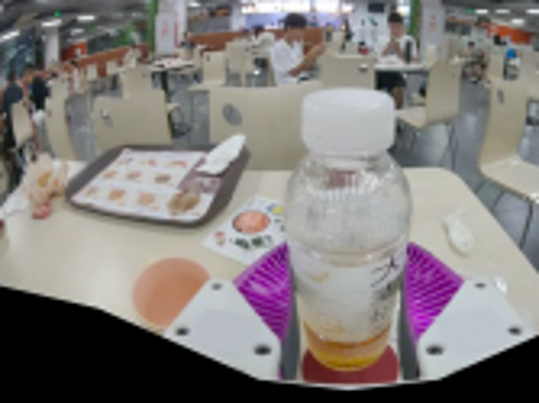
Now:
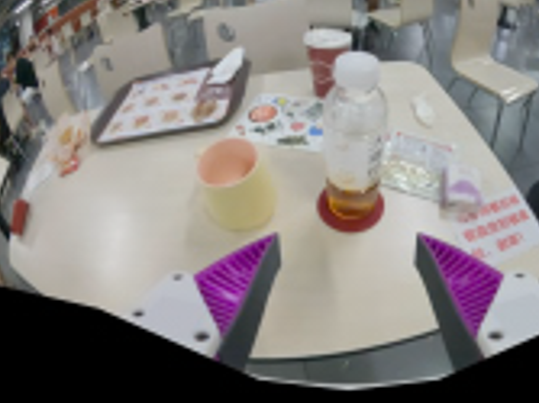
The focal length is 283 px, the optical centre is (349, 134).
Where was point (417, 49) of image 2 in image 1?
[440, 151]
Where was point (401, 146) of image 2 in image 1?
hidden
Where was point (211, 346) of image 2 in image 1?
on the gripper
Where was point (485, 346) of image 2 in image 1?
on the gripper
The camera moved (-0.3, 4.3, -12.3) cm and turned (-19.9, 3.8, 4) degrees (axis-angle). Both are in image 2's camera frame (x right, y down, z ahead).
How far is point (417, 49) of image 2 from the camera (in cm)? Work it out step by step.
Match in image 1: (440, 151)
Lens distortion: small
Without the rotation = (440, 151) rotated by (19.9, -3.8, -4) degrees = (421, 45)
Shift in x = 421 − 417 = 4 px, too small to triangulate
Depth ≈ 281.5 cm
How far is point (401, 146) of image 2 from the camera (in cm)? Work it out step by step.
Match in image 1: hidden, so can't triangulate
Depth ≈ 45.7 cm
